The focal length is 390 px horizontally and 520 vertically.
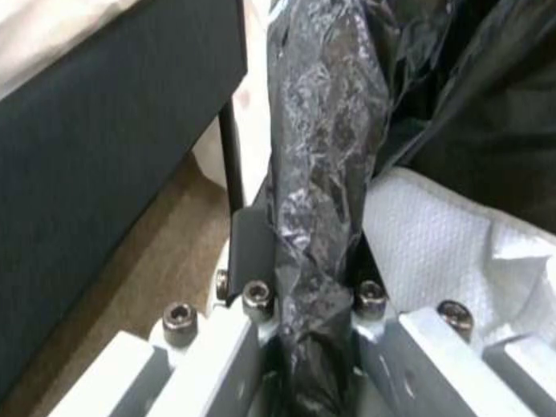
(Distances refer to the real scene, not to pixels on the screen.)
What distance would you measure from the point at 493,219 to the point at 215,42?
1.179ft

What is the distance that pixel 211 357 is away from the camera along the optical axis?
0.080 metres

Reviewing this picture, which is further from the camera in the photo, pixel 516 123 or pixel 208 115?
pixel 208 115

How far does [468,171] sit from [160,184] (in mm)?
305

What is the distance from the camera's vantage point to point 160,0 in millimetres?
380

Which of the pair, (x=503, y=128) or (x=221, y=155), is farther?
(x=221, y=155)

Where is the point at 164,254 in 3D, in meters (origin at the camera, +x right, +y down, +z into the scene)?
(-0.186, 0.057, 0.631)

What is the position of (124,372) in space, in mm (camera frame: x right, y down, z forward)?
(-31, 25, 78)

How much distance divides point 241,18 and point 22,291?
372mm

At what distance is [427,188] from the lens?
0.253 m

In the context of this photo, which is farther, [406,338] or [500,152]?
[500,152]

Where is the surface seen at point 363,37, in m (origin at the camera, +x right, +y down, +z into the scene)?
(0.022, -0.034, 0.105)

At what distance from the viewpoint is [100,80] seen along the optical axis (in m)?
0.327

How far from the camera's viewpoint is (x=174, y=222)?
673mm

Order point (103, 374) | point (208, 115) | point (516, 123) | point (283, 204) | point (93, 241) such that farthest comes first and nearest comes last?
point (208, 115) → point (93, 241) → point (516, 123) → point (283, 204) → point (103, 374)

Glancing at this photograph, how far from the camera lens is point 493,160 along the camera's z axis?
22.1cm

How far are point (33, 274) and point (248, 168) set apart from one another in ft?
1.222

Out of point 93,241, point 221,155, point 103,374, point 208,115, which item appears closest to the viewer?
point 103,374

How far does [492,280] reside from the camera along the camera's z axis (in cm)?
22.3

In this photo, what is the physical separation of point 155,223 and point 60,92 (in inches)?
15.55

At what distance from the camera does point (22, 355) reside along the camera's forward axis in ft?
0.958

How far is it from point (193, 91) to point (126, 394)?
410 millimetres

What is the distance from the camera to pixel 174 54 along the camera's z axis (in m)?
0.412
